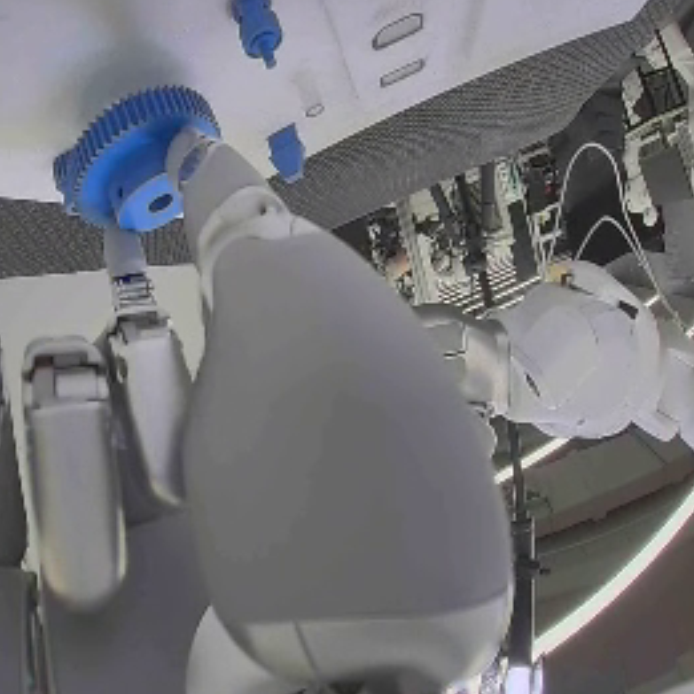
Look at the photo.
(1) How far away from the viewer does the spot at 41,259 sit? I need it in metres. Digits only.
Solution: 0.224
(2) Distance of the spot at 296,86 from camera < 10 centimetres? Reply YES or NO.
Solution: NO
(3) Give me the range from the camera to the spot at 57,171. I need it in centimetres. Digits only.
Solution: 11.3
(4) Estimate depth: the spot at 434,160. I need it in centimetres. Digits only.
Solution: 43.4
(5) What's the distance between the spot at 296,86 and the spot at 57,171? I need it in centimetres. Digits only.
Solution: 12.1
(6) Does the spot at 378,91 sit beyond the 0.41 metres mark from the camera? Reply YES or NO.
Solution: NO
